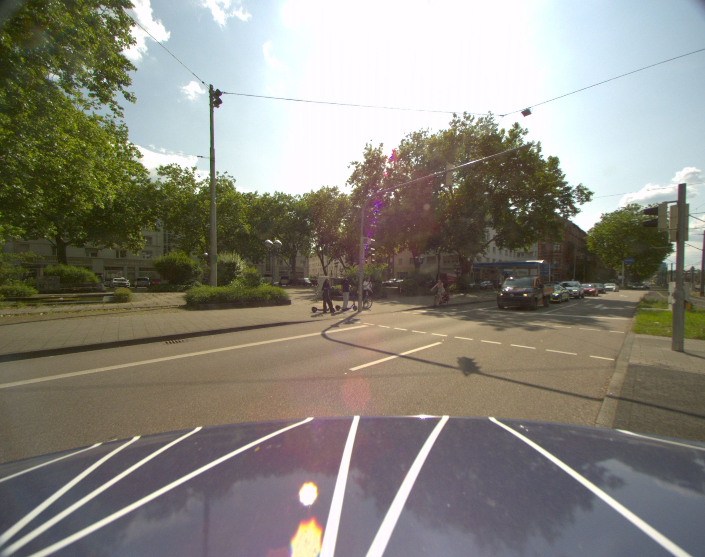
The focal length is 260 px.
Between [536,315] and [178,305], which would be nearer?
[536,315]

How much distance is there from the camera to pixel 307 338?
7779 millimetres

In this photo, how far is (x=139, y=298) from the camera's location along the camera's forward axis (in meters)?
17.9

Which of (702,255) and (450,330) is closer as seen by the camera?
(450,330)

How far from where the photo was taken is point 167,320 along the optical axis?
389 inches

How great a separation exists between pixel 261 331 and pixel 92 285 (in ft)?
75.0

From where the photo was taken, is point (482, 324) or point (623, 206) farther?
point (623, 206)

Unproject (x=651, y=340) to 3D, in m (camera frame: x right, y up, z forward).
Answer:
(8.30, -1.71, 7.08)

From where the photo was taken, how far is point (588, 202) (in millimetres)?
26748

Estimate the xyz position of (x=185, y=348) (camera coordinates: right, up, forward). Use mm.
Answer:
(-4327, -1822, 6901)

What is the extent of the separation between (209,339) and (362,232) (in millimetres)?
7950

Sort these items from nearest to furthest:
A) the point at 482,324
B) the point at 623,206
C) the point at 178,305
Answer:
the point at 482,324 < the point at 178,305 < the point at 623,206

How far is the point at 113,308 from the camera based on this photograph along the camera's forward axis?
43.1 ft

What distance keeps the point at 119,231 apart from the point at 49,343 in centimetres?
3344

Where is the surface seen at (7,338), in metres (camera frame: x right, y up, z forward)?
(-9.12, -1.59, 7.11)

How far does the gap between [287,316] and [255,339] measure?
3627 mm

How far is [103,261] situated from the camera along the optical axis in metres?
48.6

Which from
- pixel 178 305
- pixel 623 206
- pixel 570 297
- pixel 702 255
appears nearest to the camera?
pixel 178 305

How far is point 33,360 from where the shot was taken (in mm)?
5573

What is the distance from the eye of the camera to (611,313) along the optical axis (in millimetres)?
13688

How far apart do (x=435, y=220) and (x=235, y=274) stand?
21.4 m

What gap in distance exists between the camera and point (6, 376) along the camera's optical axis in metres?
4.92

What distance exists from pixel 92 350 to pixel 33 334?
10.6ft
